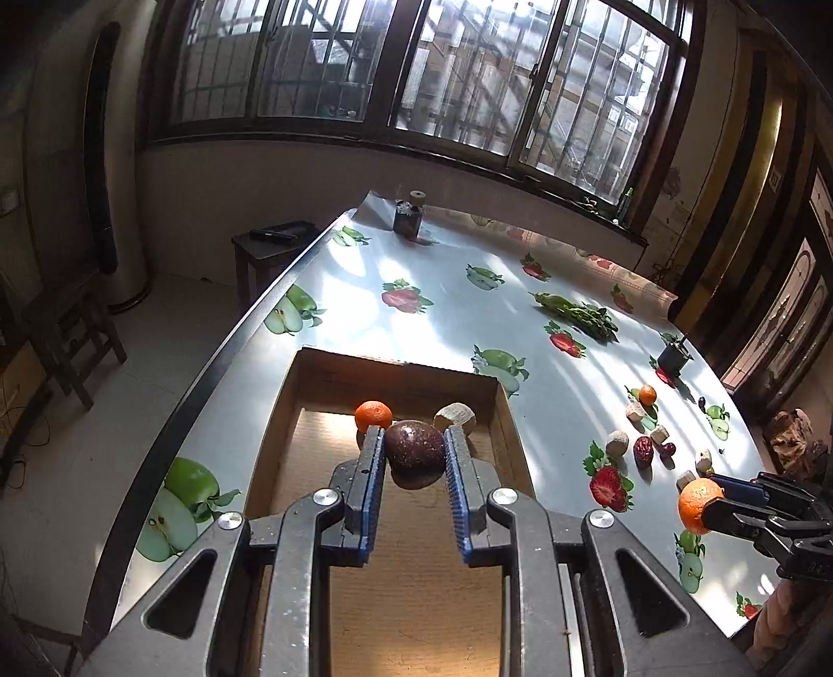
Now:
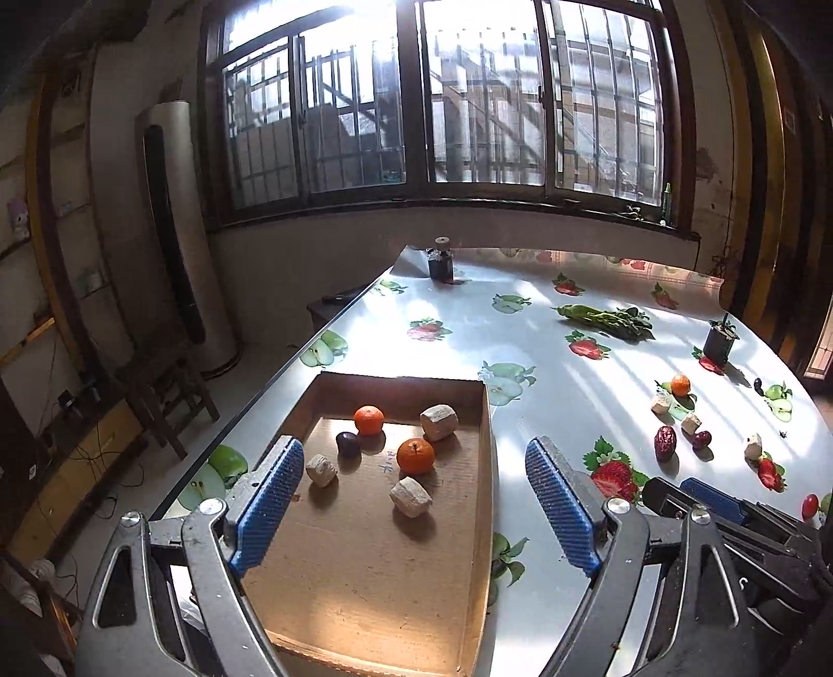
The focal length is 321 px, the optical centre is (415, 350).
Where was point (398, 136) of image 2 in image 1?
[368, 74]
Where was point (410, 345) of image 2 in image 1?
[390, 315]
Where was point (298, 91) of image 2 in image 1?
[277, 6]
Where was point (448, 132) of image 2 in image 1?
[424, 81]
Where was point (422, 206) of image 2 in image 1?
[376, 150]
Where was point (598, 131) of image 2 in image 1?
[578, 122]
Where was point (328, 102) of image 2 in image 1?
[305, 23]
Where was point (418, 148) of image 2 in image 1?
[386, 90]
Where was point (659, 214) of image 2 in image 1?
[613, 212]
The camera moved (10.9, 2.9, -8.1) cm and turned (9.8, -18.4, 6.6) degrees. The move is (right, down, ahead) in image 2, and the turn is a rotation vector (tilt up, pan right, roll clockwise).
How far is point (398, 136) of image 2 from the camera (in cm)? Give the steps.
In image 1: (368, 74)
Lens distortion: too large to triangulate
Depth: about 129.5 cm
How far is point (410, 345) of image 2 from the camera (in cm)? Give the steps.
In image 1: (390, 315)
Lens distortion: small
With the camera's turn undone = (390, 315) rotated by (-9.8, 18.4, -6.6) degrees = (494, 367)
Parallax in x = 494 - 410 = 84 px
Pixels from centre = 494 - 415 = 79 px
Depth = (focal length * move right - pixels from centre * move ahead) / parallax = (321 * 10.9 - 79 * (-8.1)) / 84 = (3498.9 - (-639.9)) / 84 = 4138.8 / 84 = 49.3 cm
